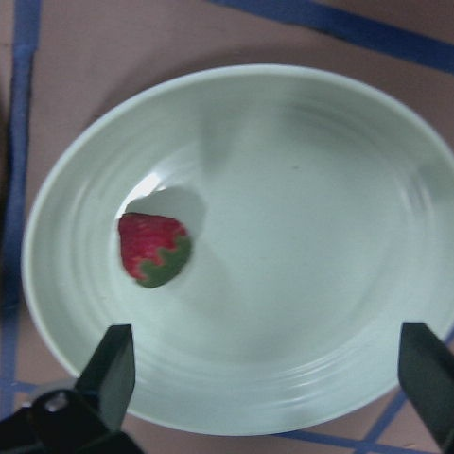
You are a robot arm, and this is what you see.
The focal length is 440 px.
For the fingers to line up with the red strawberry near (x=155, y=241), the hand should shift 1.7in left.
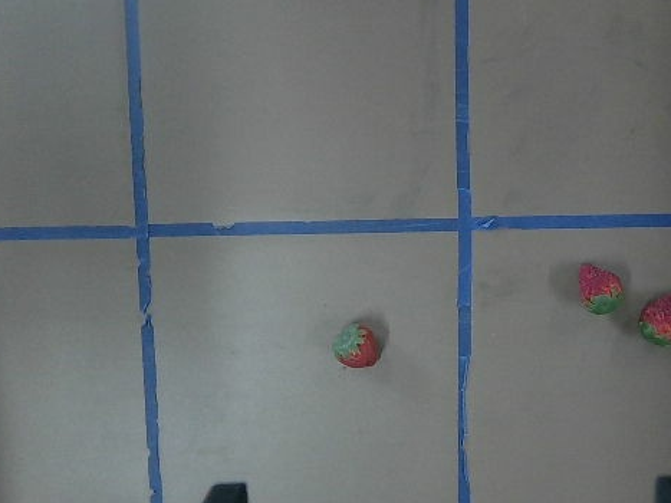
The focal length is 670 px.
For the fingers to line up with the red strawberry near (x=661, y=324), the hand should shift 6.7in right.
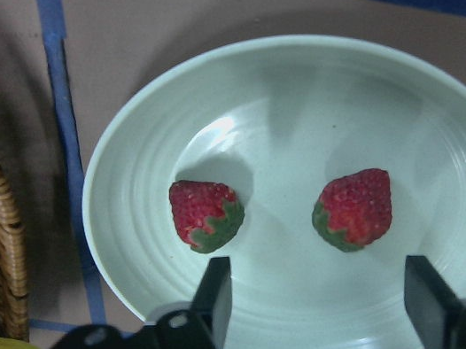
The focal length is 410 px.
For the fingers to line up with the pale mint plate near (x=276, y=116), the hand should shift 0.7in left.
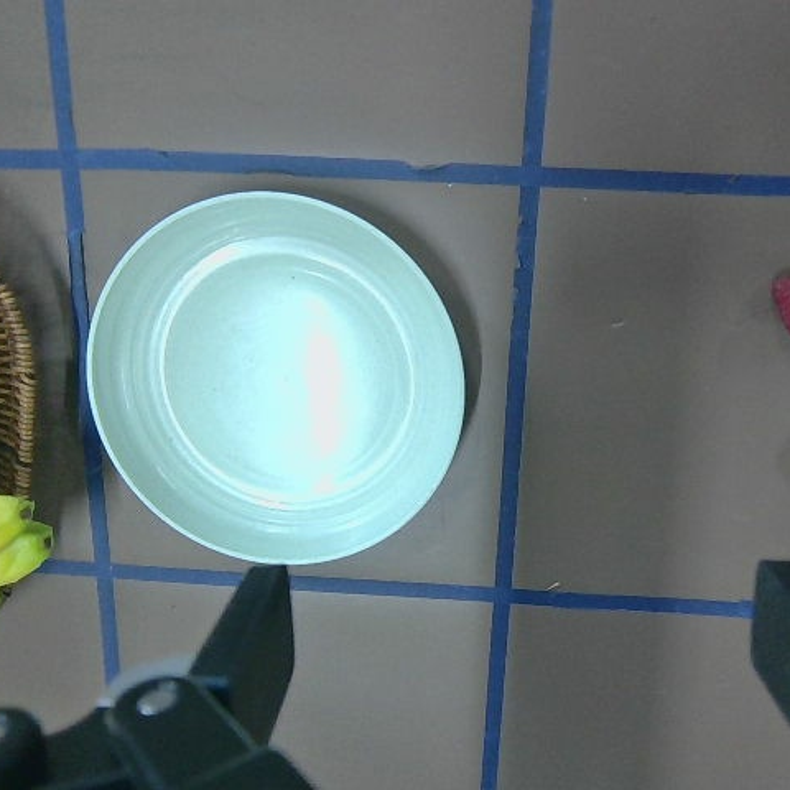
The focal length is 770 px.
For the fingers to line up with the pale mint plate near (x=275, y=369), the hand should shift 4.7in left.
